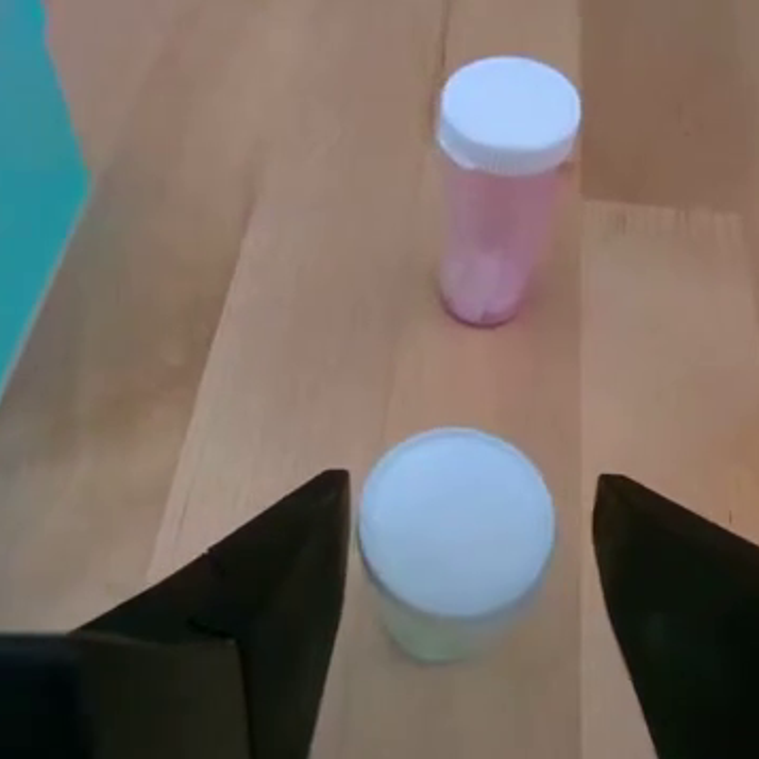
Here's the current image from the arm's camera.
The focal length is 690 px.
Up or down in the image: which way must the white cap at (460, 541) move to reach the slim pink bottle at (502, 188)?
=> up
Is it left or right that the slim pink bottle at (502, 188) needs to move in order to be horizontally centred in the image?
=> left
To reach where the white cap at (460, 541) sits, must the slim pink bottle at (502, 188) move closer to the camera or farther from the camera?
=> closer
